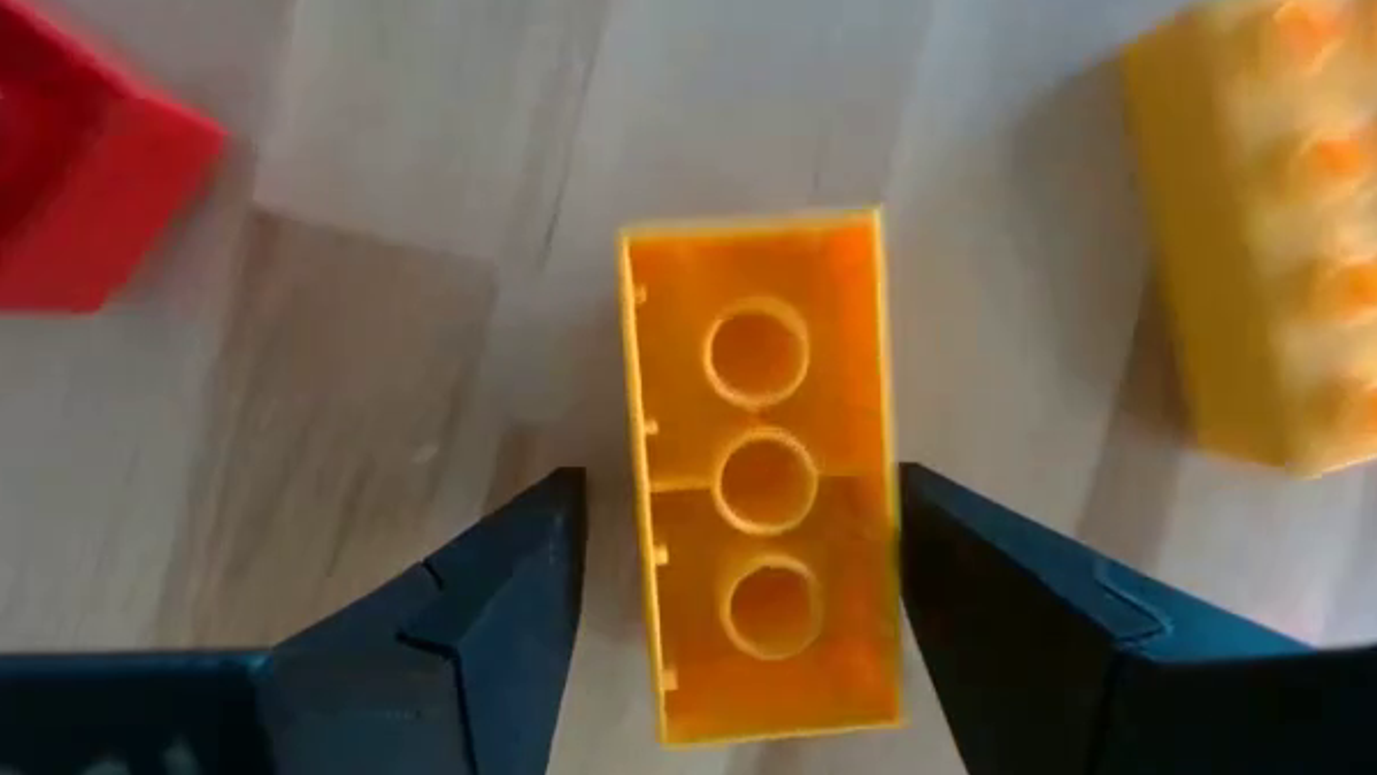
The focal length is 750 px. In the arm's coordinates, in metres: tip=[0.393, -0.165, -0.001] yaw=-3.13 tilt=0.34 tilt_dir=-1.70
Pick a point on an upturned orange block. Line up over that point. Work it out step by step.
Upturned orange block: pixel (764, 470)
Spot straight below the gripper: (748, 495)
Offset right in the picture ≈ 0.000 m
Offset up in the picture ≈ 0.006 m
Picture right, in the arm's axes = (cos(yaw), sin(yaw)) = (cos(-3.13), sin(-3.13)) = (-1.000, -0.012)
Picture up, in the arm's axes = (-sin(yaw), cos(yaw)) = (0.012, -1.000)
Move = offset right × picture right + offset up × picture up = 0.000 × (-1.000, -0.012) + 0.006 × (0.012, -1.000) = (0.000, -0.006) m
Goal = tip + move = (0.393, -0.165) + (0.000, -0.006) = (0.393, -0.171) m
Length of the move = √(0.000² + (-0.006)²) = 0.006 m
Already lined up (within 0.02 m)? 0.006 < 0.02, so yes
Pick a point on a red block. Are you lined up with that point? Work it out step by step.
Red block: pixel (40, 171)
Spot straight below the gripper: (748, 495)
Offset right in the picture ≈ -0.087 m
Offset up in the picture ≈ 0.042 m
Picture right, in the arm's axes = (cos(yaw), sin(yaw)) = (cos(-3.13), sin(-3.13)) = (-1.000, -0.012)
Picture up, in the arm's axes = (-sin(yaw), cos(yaw)) = (0.012, -1.000)
Move = offset right × picture right + offset up × picture up = -0.087 × (-1.000, -0.012) + 0.042 × (0.012, -1.000) = (0.088, -0.041) m
Goal = tip + move = (0.393, -0.165) + (0.088, -0.041) = (0.481, -0.206) m
Length of the move = √(0.088² + (-0.041)²) = 0.097 m
Lined up (within 0.02 m)? 0.097 ≥ 0.02, so no
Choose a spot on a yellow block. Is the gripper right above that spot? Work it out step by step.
Yellow block: pixel (1281, 228)
Spot straight below the gripper: (748, 495)
Offset right in the picture ≈ 0.067 m
Offset up in the picture ≈ 0.037 m
Picture right, in the arm's axes = (cos(yaw), sin(yaw)) = (cos(-3.13), sin(-3.13)) = (-1.000, -0.012)
Picture up, in the arm's axes = (-sin(yaw), cos(yaw)) = (0.012, -1.000)
Move = offset right × picture right + offset up × picture up = 0.067 × (-1.000, -0.012) + 0.037 × (0.012, -1.000) = (-0.067, -0.038) m
Goal = tip + move = (0.393, -0.165) + (-0.067, -0.038) = (0.326, -0.203) m
Length of the move = √((-0.067)² + (-0.038)²) = 0.077 m
Lined up (within 0.02 m)? 0.077 ≥ 0.02, so no
